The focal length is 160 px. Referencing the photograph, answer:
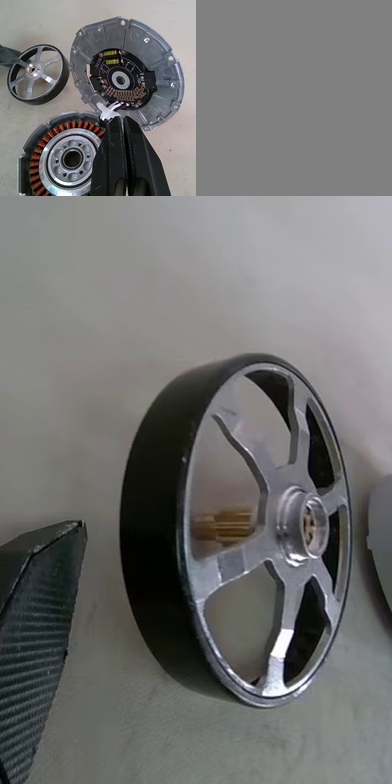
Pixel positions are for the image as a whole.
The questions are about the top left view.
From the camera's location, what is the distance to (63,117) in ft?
0.540

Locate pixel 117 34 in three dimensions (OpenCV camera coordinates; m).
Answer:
(0.012, -0.039, 0.098)

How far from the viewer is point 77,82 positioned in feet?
0.462

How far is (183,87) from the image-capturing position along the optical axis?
9.3 centimetres

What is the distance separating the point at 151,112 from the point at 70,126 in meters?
0.081

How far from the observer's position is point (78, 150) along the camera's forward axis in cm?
14.1

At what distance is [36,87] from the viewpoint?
8.86 inches

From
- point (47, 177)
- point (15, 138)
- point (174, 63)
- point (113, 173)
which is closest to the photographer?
point (113, 173)

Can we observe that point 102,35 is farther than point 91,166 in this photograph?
No

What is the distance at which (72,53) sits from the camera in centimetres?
12.6

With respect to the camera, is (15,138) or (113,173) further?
(15,138)

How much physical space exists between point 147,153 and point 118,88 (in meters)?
0.068

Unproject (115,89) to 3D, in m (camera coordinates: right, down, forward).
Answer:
(0.014, -0.006, 0.130)

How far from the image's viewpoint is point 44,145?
149 millimetres

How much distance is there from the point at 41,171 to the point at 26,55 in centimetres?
15.8

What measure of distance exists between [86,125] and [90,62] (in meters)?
0.065

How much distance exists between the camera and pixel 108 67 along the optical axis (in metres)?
0.121
